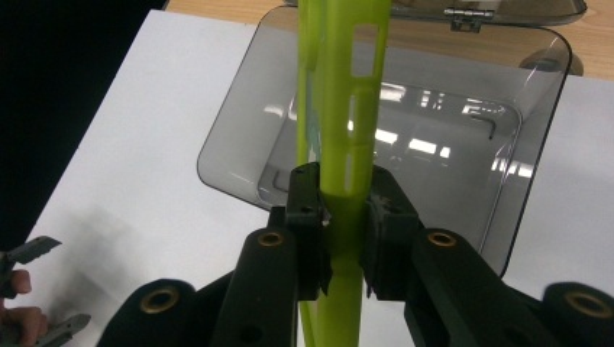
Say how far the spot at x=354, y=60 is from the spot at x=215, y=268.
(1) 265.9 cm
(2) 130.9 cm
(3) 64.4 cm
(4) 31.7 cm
(4) 31.7 cm
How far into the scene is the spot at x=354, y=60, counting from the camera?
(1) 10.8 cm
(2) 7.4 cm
(2) 7.4 cm
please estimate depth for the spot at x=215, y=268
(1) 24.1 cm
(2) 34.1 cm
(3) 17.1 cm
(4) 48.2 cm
(2) 34.1 cm
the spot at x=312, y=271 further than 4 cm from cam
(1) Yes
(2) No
(1) Yes
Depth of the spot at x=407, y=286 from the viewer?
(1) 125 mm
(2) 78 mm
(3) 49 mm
(2) 78 mm
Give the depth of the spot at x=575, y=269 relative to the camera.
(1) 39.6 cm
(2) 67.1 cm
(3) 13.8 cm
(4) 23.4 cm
(4) 23.4 cm
